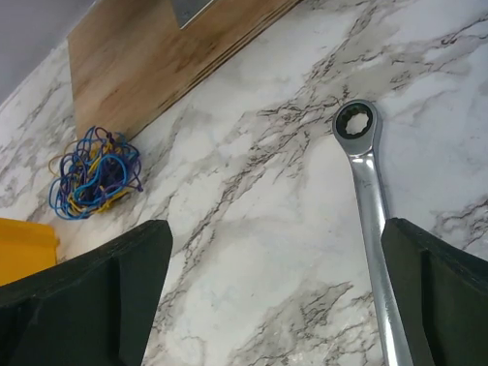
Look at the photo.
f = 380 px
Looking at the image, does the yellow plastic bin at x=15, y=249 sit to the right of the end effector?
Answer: no
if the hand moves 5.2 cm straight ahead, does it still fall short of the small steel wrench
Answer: yes
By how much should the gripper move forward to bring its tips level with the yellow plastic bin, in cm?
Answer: 10.5
